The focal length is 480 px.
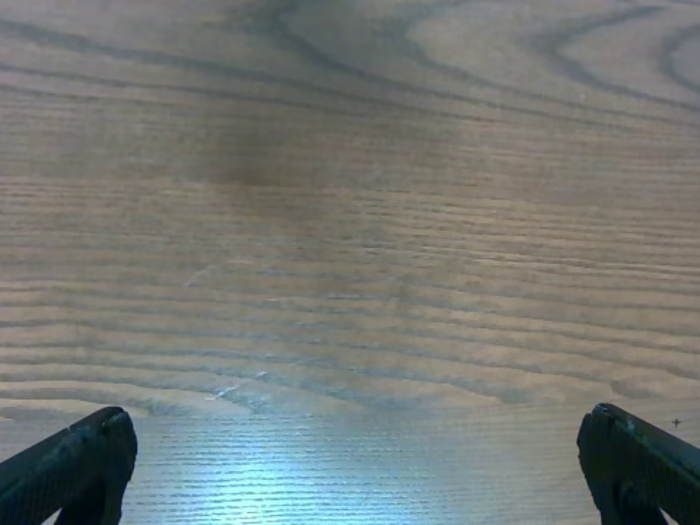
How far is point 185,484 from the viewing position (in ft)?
0.929

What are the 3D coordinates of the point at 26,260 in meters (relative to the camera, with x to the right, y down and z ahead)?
(-0.193, -0.001, 0.284)

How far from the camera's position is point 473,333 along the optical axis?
0.311 meters

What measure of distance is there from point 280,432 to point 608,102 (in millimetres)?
323

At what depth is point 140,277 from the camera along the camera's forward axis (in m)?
0.291

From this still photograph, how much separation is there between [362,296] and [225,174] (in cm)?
11.7

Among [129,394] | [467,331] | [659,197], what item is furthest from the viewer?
[659,197]

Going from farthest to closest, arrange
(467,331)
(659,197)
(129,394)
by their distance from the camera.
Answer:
(659,197) → (467,331) → (129,394)

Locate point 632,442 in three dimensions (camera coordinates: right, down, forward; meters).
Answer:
(0.048, 0.030, 0.078)

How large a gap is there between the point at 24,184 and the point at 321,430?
23.5 centimetres

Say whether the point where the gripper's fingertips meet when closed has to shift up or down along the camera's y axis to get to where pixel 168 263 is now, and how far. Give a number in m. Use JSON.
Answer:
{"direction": "up", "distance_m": 0.033}

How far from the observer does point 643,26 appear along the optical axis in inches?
13.66

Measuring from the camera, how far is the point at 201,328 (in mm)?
292

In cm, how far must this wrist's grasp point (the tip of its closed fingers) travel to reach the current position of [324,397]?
20.9

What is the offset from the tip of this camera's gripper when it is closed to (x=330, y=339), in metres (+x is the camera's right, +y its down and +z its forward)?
(-0.013, 0.015, 0.205)

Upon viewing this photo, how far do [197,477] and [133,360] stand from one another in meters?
0.080

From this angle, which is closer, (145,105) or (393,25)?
(145,105)

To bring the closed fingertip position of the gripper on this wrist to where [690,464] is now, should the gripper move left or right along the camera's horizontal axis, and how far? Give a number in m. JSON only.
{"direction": "right", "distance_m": 0.048}

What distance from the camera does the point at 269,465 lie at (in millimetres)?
290

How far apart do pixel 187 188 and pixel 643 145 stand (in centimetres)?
32.1

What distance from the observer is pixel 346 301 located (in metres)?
0.304

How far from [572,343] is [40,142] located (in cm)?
36.6

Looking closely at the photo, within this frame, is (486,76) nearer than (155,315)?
No

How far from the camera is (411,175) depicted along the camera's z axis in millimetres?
316

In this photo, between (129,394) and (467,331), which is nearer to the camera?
(129,394)

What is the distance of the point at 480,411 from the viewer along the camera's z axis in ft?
1.008

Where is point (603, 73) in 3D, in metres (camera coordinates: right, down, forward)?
(0.185, -0.138, 0.340)
